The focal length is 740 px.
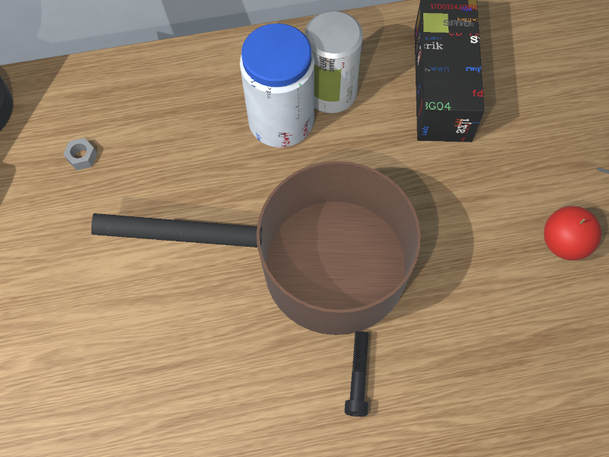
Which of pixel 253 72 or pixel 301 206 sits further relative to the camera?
pixel 301 206

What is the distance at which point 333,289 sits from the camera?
2.766 ft

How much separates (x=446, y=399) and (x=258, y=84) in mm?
394

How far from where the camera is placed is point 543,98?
945mm

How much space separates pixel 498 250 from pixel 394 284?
0.13 meters

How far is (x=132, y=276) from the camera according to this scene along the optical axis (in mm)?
855

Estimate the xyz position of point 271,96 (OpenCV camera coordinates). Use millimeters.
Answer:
(-36, -144, 810)

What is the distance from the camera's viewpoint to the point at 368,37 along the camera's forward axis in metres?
0.98

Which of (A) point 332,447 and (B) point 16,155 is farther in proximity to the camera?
(B) point 16,155

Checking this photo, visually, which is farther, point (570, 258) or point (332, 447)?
point (570, 258)

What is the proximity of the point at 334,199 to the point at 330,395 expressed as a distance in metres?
0.23

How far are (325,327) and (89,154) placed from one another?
0.36 metres

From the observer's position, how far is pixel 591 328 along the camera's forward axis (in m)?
0.83

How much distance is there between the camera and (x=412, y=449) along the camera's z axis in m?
0.78

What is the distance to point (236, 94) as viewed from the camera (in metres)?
0.95

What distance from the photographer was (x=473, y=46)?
888 millimetres

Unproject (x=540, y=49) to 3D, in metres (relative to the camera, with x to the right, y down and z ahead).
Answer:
(0.309, -0.235, 0.974)

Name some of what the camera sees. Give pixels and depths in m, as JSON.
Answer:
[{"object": "pot", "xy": [315, 244], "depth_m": 0.865}, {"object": "can", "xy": [335, 59], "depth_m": 0.830}, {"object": "jar", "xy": [278, 84], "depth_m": 0.793}, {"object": "nut", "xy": [77, 148], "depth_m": 0.912}]
